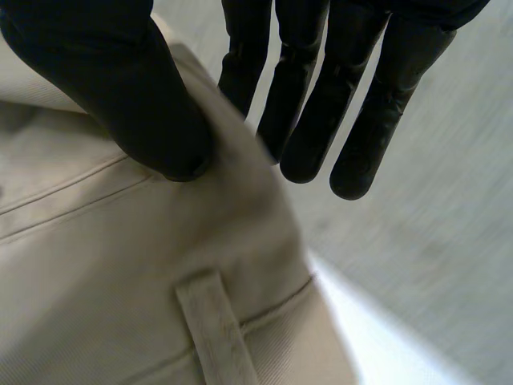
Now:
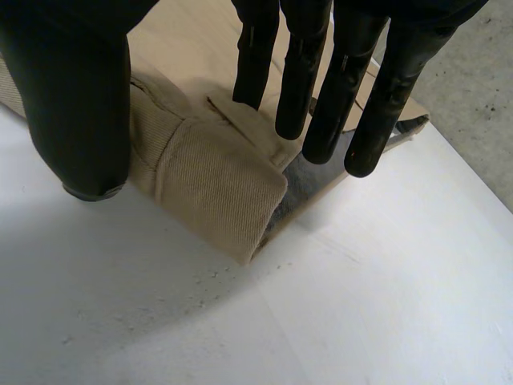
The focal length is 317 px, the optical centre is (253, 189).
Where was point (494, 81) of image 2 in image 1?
[319, 202]
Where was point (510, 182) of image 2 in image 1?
[354, 275]
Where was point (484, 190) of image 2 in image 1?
[337, 289]
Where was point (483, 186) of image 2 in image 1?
[337, 284]
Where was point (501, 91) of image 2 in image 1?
[325, 209]
